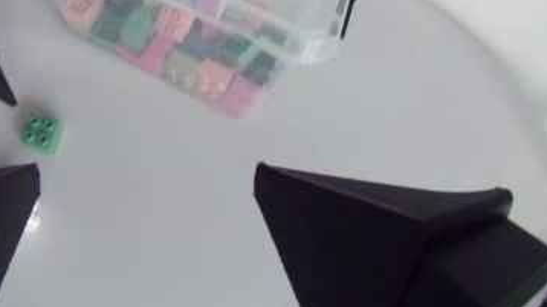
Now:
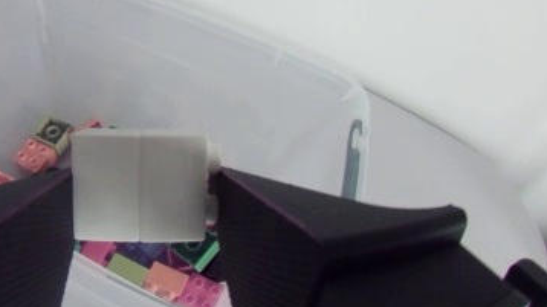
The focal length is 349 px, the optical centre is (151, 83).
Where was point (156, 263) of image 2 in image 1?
[206, 59]
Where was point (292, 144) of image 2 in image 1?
out of view
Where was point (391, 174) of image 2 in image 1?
[411, 46]
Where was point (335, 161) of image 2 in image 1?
out of view
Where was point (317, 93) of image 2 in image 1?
out of view
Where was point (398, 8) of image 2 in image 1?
out of view
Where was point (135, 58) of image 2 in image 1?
out of view
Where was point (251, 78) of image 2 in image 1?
out of view
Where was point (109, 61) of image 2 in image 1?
out of view
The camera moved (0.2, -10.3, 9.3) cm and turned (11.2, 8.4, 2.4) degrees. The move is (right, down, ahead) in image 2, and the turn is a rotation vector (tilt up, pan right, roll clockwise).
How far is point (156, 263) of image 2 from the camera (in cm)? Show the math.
Match in image 1: (206, 59)
Lens distortion: too large to triangulate
Depth ≈ 25.3 cm
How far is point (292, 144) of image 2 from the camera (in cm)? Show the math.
Match in image 1: out of view, so can't triangulate
Depth ≈ 26.1 cm
